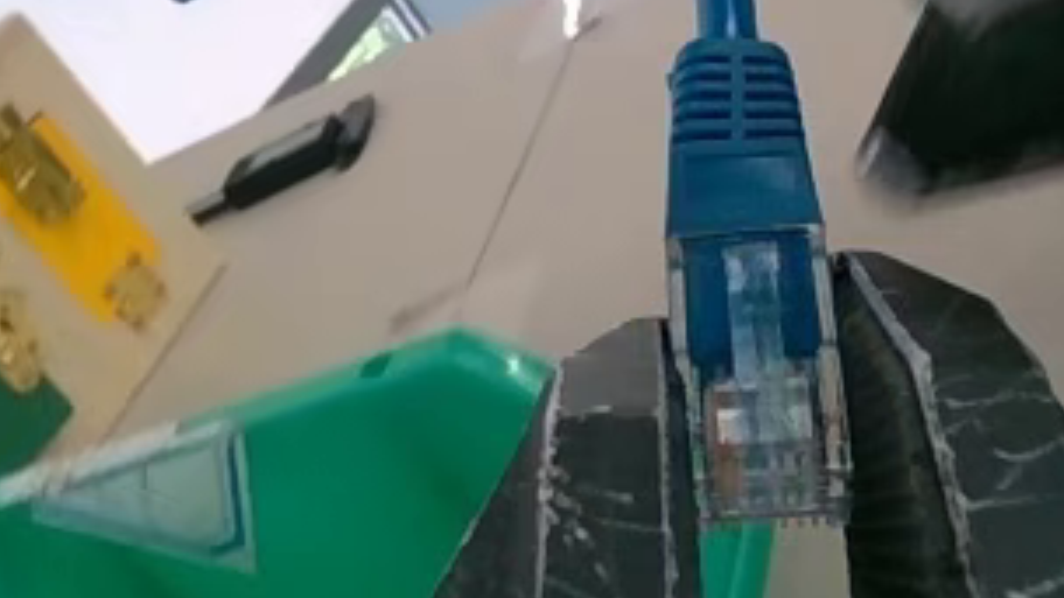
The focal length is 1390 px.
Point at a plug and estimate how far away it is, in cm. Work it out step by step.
Position in the image: (750, 274)
Endpoints: (670, 290), (827, 273)
Apparent size = √((827 − 670)² + (290 − 273)²) = 158 px
Actual size ≈ 1.1 cm
Distance from the camera = focal length × actual size ÷ apparent size = 1390 × 1.1 ÷ 158 = 9.7 cm
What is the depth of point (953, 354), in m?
0.081
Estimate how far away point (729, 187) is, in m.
0.099
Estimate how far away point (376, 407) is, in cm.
24.8
